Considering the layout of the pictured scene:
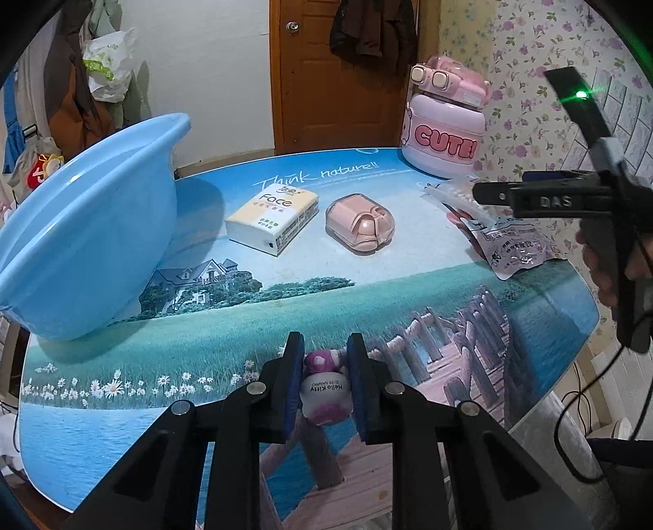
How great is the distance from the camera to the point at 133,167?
8.4cm

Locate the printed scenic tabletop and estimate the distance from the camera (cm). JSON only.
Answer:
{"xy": [367, 294], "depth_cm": 15.6}

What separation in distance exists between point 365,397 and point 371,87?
5.658 feet

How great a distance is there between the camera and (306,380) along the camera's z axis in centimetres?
10.4

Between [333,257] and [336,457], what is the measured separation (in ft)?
0.421

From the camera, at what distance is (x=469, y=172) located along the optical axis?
0.890ft

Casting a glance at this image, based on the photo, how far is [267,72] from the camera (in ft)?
3.431

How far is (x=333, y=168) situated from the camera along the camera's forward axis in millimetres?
279

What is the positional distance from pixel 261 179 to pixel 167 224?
0.423ft

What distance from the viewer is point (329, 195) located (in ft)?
0.774

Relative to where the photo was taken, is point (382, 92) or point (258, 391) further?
point (382, 92)

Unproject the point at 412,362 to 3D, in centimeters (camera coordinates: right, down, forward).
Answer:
(4.7, 4.6, 12.6)

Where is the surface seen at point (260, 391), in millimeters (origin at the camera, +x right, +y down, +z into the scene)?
(-21, 37, 73)

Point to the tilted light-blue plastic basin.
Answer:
(86, 228)

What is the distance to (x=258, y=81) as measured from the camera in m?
1.076

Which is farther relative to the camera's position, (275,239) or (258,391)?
(275,239)

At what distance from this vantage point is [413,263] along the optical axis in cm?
17.6

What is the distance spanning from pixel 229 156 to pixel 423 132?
147.7cm

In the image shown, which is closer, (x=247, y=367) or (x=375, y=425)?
(x=375, y=425)

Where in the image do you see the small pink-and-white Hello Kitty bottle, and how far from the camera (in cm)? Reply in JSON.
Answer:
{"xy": [325, 393], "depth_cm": 9.6}
